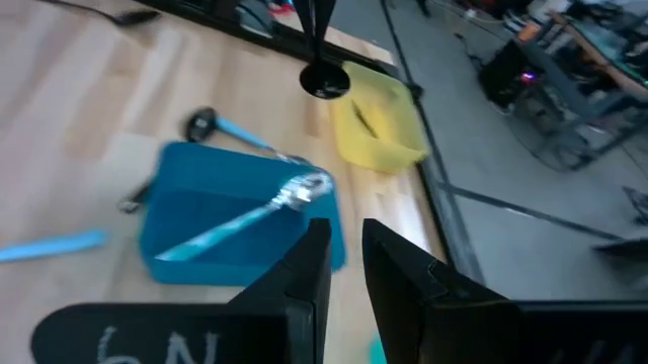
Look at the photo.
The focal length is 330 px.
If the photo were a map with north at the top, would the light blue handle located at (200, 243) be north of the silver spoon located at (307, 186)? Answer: No
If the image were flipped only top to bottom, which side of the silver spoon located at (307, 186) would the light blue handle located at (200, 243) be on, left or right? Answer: Left
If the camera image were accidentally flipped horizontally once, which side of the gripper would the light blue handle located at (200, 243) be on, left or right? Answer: Right
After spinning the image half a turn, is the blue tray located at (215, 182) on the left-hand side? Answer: No
